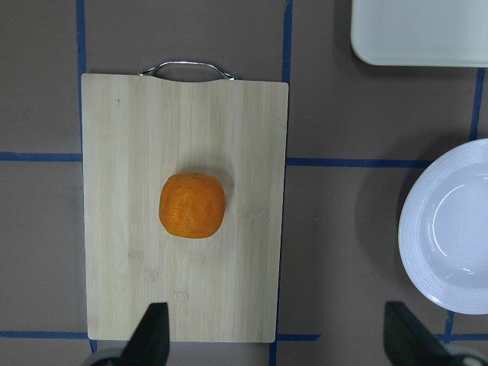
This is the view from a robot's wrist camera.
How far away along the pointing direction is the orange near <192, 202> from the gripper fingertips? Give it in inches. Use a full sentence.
The fingertips would come level with the orange near <192, 202> after a forward move of 8.3 inches.

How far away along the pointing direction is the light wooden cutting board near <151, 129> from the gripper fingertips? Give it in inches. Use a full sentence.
The fingertips would come level with the light wooden cutting board near <151, 129> after a forward move of 10.9 inches.

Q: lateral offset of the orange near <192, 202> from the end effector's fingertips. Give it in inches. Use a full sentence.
Measured left/right from the fingertips, the orange near <192, 202> sits 2.8 inches to the left.

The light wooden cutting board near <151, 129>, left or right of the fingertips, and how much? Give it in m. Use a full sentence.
To be in line with the light wooden cutting board near <151, 129>, the fingertips should slide 0.128 metres to the left.

